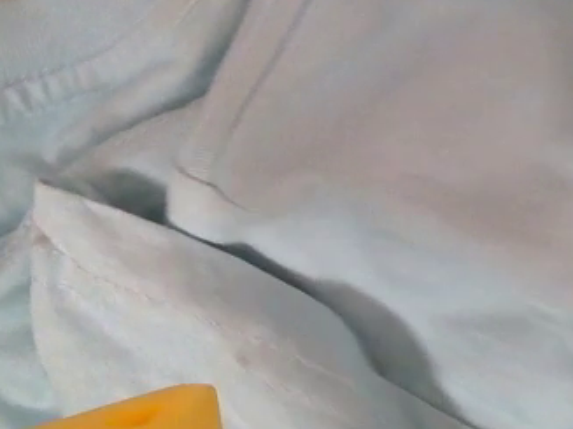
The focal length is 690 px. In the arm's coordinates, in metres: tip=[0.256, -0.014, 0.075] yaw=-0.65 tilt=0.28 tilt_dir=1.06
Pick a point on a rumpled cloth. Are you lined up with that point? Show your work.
Rumpled cloth: at (538, 76)
Spot straight below the gripper: (412, 263)
Gap right in the picture ≈ 0.028 m
Gap up in the picture ≈ 0.040 m
Picture right, in the arm's axes = (cos(yaw), sin(yaw)) = (cos(-0.65), sin(-0.65)) = (0.796, -0.605)
Picture up, in the arm's axes = (-sin(yaw), cos(yaw)) = (0.605, 0.796)
Move = gap right · picture right + gap up · picture up = 0.028 · (0.796, -0.605) + 0.040 · (0.605, 0.796) = (0.046, 0.015) m
New position = tip + move = (0.256, -0.014) + (0.046, 0.015) = (0.302, 0.001) m
Distance to move = √(0.046² + 0.015²) = 0.048 m
Lined up (within 0.02 m)? 0.048 ≥ 0.02, so no
